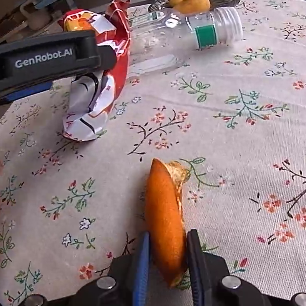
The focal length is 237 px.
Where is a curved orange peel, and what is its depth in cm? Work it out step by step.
Pixel: (164, 200)
Edge pixels: (145, 222), (184, 223)
Span in the image = √((184 − 145)² + (223 − 222)²) = 39 px
Real span ≈ 1.9 cm
Depth = focal length × real span / span in the image = 237 × 1.9 / 39 = 11.5 cm
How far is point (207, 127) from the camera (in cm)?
16.8
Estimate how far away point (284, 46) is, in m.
0.198
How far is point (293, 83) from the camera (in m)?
0.167
